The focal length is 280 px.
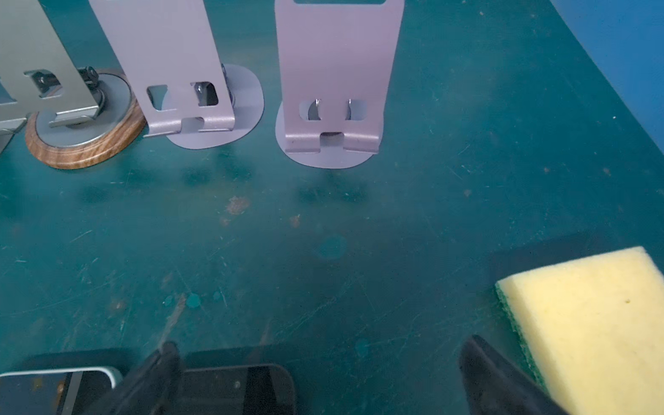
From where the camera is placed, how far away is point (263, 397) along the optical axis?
0.139 meters

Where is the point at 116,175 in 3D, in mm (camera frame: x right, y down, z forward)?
(-156, -22, 195)

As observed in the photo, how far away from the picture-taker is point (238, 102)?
225 millimetres

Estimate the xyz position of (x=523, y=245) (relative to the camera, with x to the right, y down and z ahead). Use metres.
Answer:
(0.114, 0.021, 0.180)

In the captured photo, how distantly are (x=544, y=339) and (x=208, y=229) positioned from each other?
0.611ft

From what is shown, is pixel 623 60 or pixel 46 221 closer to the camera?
pixel 46 221

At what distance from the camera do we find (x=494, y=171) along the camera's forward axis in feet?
0.659

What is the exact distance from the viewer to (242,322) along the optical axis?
0.158 m

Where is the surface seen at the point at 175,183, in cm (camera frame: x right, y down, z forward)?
(-11.1, -1.6, 19.3)

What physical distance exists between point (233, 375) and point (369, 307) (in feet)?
0.253

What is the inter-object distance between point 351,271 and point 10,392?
0.181m

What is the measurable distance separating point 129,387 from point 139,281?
4.49 inches

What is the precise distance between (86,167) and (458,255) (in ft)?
0.861

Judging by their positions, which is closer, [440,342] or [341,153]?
[440,342]

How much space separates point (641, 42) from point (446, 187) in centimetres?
20.8

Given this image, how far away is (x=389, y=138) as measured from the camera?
212mm

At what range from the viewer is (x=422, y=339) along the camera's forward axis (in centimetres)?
15.8

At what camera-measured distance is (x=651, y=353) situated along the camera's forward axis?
13.7cm

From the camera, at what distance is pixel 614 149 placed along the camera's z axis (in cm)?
20.9

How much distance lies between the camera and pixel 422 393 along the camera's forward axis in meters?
0.148

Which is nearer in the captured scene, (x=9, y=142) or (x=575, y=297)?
(x=575, y=297)

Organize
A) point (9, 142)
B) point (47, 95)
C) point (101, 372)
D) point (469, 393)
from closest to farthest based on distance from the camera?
point (469, 393) < point (101, 372) < point (47, 95) < point (9, 142)

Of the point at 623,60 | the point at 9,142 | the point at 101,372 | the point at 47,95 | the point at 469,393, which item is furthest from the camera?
the point at 623,60
